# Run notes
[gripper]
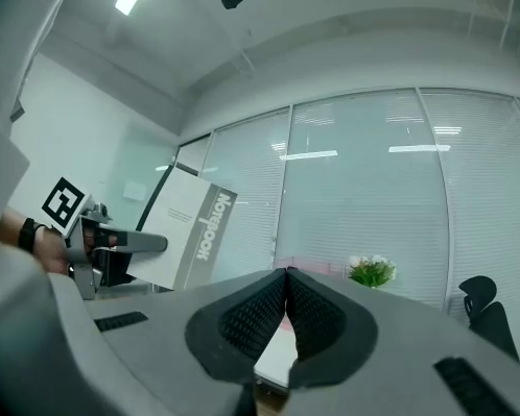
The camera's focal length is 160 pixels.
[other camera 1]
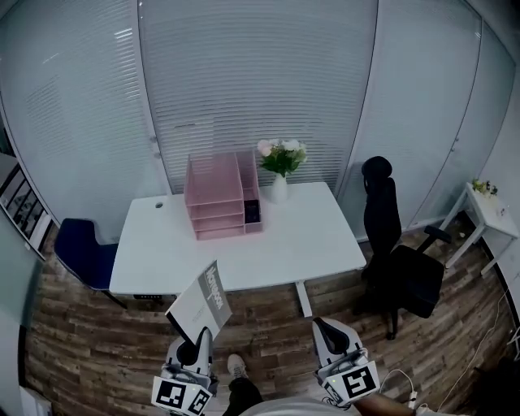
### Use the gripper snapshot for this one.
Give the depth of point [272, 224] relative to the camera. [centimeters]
114 cm

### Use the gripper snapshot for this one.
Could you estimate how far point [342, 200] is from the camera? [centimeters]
89 cm

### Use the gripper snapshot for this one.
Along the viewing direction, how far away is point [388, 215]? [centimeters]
72 cm

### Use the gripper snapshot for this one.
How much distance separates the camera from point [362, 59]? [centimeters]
93 cm

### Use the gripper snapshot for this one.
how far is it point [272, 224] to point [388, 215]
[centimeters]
76 cm

